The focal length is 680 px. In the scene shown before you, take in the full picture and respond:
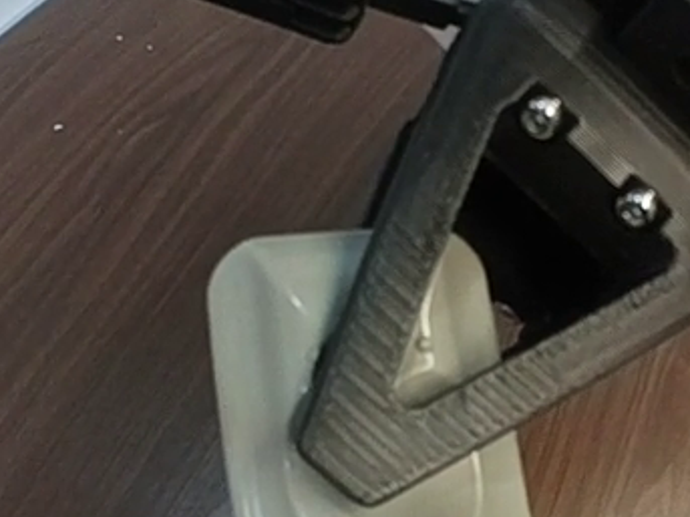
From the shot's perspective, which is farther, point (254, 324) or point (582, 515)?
point (582, 515)

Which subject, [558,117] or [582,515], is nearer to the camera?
[558,117]

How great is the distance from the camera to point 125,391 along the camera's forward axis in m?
0.341

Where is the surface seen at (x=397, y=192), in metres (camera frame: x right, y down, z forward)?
(0.008, -0.010, 0.102)

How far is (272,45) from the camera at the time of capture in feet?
1.711

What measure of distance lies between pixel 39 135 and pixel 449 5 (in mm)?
415

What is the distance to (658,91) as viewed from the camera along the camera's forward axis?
10.2 centimetres

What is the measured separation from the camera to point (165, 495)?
12.04 inches

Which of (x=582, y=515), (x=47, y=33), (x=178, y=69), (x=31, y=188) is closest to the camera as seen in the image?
(x=582, y=515)

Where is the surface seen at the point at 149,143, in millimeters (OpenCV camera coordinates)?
(-136, -79, 455)

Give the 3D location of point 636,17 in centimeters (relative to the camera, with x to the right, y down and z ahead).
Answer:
(4.6, -4.0, 9.8)

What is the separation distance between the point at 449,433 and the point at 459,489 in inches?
0.48

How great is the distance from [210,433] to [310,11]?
23.9 centimetres

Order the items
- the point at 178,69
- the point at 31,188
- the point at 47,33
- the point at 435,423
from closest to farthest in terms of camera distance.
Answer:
1. the point at 435,423
2. the point at 31,188
3. the point at 178,69
4. the point at 47,33

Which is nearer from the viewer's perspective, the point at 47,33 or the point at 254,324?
the point at 254,324

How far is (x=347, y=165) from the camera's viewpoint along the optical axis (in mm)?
436

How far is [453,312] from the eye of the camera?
0.356 ft

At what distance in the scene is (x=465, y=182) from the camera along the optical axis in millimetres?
101

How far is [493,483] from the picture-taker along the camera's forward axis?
0.103 m

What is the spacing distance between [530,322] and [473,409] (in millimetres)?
40

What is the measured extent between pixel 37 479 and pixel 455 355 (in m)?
0.286

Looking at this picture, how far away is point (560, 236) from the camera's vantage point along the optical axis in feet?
0.403

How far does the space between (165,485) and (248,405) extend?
23.3 centimetres
